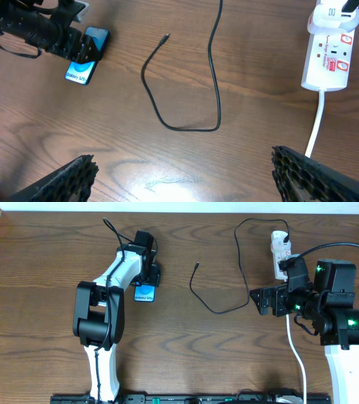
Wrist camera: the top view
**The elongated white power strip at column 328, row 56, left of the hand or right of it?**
Right.

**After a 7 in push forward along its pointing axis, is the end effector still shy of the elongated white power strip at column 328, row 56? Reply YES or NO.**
YES.

